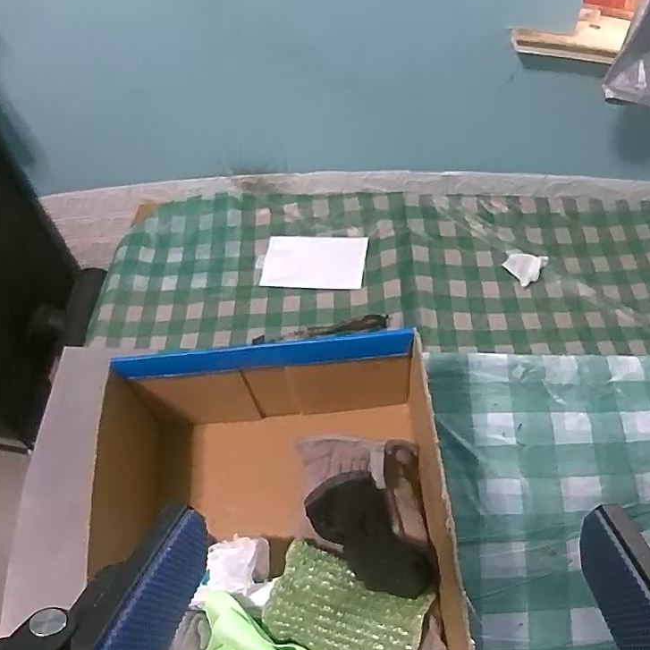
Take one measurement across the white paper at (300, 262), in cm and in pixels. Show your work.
Real size ≈ 20.6 cm
Edge pixels: (257, 262), (365, 264)
Apparent size = √((365 − 257)² + (264 − 262)²) = 108 px
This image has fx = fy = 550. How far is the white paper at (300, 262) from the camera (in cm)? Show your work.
Depth = focal length × real size ÷ apparent size = 550 × 20.6 ÷ 108 = 104.9 cm
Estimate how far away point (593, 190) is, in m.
1.037
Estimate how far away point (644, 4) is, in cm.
60.8
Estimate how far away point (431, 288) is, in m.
0.933
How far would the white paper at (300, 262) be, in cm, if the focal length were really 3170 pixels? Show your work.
Depth = focal length × real size ÷ apparent size = 3170 × 20.6 ÷ 108 = 604.6 cm
